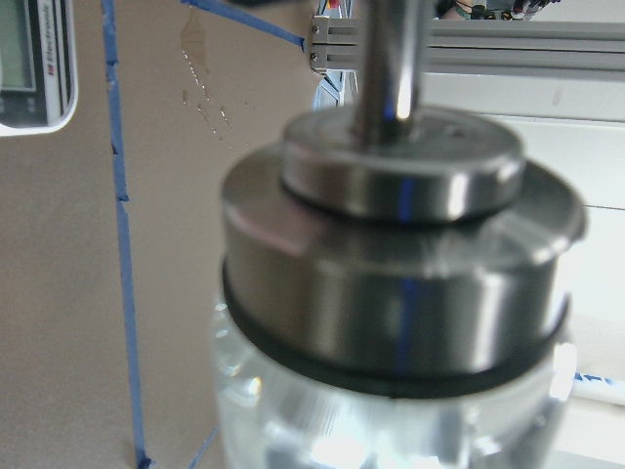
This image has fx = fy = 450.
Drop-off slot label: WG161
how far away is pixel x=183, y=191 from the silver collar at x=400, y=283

18.7 centimeters

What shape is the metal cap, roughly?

Round, like a stepped cylinder

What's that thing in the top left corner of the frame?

It's a white electronic device with a display, only partly in view.

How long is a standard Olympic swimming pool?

A standard Olympic pool is 50 metres long.

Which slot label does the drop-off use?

The drop-off slot label is WG161.

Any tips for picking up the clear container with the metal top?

Grip it gently but firmly around the body and keep it upright, since the clear part may be breakable.

